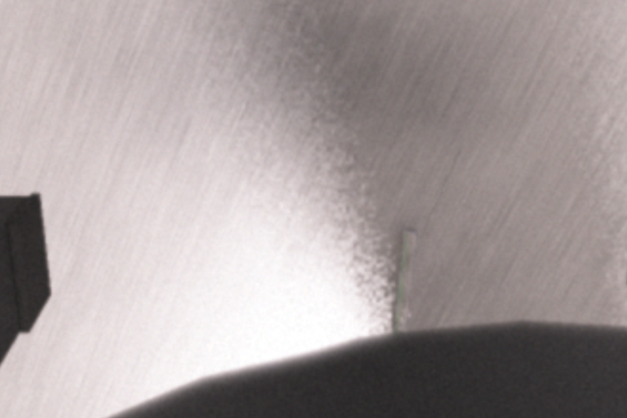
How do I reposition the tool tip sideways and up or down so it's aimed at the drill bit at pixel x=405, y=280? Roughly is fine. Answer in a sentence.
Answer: You'd go 2 cm to the right and 4 cm down.
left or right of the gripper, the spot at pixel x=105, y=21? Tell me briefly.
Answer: Left for the spot at pixel x=105, y=21.
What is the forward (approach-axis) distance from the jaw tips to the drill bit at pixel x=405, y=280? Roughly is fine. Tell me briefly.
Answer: Estimated 6 cm.
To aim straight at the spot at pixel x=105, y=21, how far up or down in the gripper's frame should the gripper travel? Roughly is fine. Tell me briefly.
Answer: 3 cm up relative to the gripper axis.
